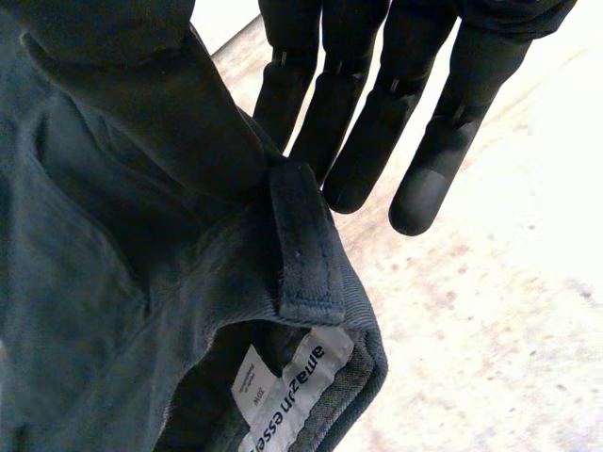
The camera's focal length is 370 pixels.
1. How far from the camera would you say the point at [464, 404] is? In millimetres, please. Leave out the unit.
591
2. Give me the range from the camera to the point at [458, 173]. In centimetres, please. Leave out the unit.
67.5
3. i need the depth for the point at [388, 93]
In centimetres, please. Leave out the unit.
12.3
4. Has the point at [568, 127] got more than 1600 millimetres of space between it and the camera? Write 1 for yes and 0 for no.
0
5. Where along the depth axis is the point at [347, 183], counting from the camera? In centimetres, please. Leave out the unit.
12.9
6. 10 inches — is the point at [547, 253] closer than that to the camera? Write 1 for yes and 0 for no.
0
